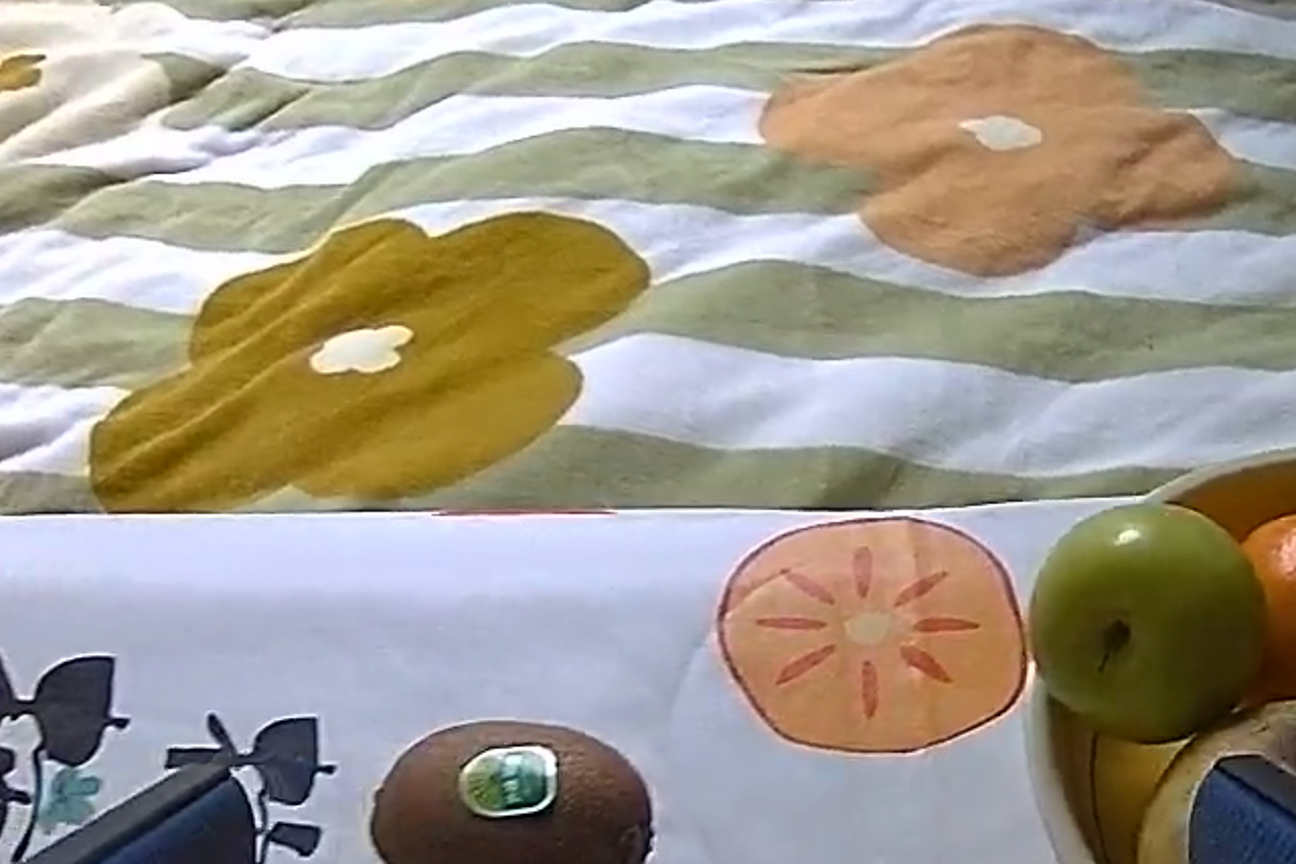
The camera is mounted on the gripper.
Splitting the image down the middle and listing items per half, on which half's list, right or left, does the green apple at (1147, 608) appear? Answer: Right.
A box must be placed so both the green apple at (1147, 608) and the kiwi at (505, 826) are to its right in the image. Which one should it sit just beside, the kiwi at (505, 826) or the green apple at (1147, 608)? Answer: The kiwi.
